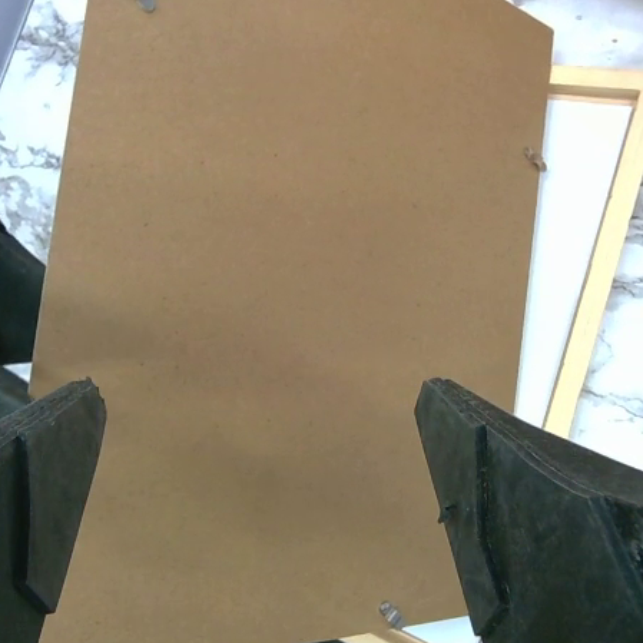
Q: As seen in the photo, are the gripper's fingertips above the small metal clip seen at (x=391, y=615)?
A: Yes.
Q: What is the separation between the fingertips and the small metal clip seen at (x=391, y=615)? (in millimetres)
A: 262 mm.
